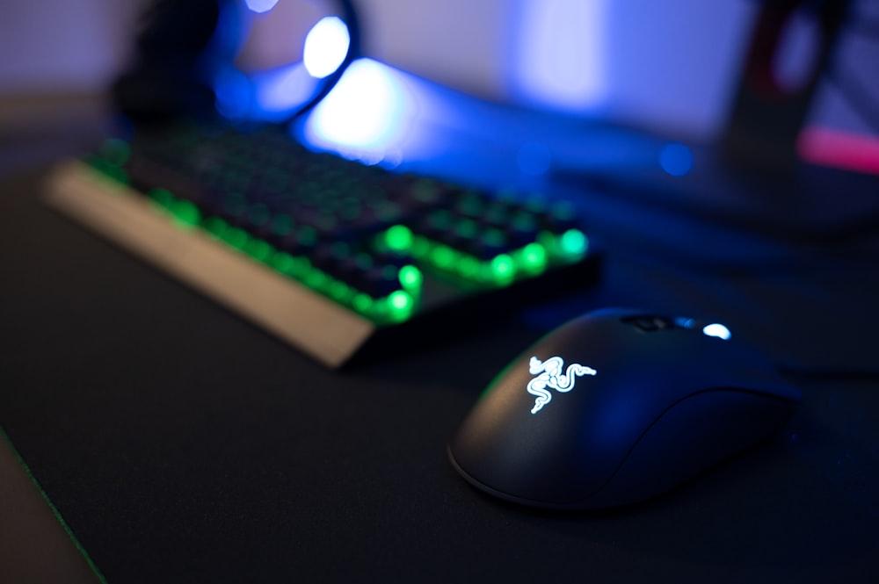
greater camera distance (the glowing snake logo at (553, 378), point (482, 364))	point (482, 364)
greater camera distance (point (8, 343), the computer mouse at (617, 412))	point (8, 343)
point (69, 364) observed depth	0.518 m
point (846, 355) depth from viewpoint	0.514 m
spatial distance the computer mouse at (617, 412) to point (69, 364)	0.243 m
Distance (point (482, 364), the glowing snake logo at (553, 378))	0.083 m
